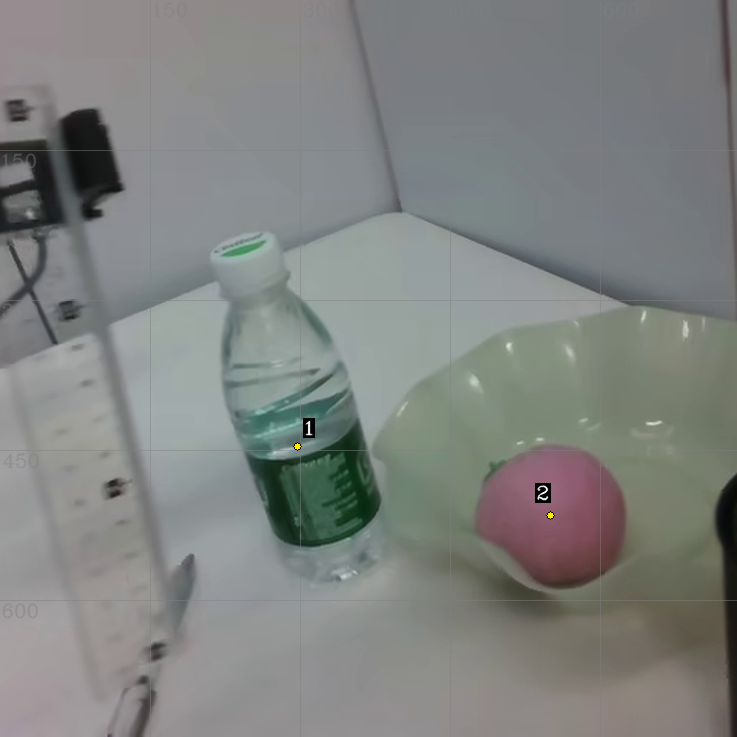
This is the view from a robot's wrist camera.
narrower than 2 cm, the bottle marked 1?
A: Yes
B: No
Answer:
B
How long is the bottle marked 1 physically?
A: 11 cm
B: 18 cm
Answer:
B
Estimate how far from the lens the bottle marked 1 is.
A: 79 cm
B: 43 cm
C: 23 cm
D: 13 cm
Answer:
B
